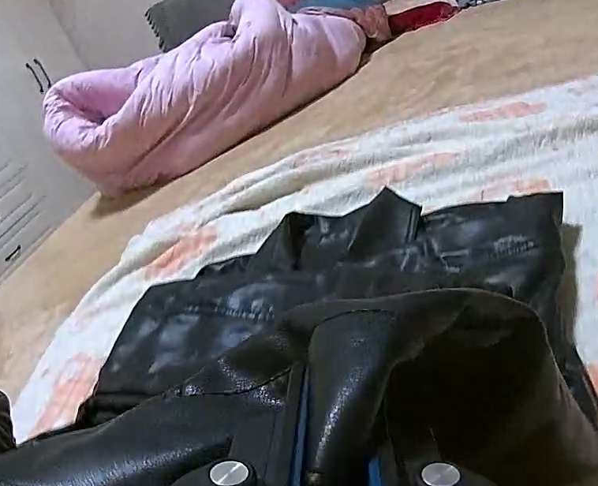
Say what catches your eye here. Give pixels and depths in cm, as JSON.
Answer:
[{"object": "pink quilt", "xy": [196, 89], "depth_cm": 113.9}]

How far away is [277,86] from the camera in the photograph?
1.19 metres

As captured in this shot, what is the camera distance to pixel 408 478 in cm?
7.5

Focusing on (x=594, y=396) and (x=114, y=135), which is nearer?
(x=594, y=396)

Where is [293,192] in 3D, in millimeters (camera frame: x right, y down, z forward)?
(-9, -73, 708)

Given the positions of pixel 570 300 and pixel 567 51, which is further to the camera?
pixel 567 51

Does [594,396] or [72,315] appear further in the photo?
[72,315]

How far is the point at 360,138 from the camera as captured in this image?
0.76 metres

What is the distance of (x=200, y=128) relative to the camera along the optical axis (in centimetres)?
118.7

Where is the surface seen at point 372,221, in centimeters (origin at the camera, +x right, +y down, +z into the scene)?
(7.1, -2.1, 46.8)

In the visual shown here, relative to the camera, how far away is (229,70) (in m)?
1.13

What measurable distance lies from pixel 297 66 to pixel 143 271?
73.3 cm

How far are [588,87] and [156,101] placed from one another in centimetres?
96.1

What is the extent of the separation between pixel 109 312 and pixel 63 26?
283.7 centimetres

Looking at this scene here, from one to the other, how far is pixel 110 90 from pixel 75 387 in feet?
3.38

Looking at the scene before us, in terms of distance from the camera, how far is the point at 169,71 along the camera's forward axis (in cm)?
116.0

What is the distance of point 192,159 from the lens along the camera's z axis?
1.22m

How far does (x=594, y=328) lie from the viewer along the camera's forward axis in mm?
269
